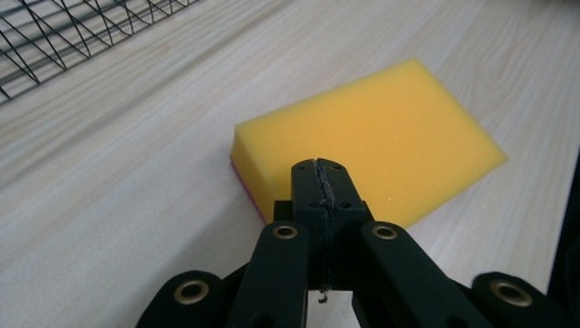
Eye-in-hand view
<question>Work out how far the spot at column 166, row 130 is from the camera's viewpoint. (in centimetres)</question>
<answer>14.6 cm.</answer>
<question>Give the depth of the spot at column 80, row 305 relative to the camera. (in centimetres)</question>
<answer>10.9 cm.</answer>
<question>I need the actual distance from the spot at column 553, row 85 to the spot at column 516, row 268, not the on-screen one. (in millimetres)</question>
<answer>158 mm.</answer>
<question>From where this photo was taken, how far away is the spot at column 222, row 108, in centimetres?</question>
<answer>15.8 cm.</answer>
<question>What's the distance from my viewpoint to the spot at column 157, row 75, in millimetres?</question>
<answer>159 mm.</answer>
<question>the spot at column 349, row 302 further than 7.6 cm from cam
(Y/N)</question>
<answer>Y.</answer>
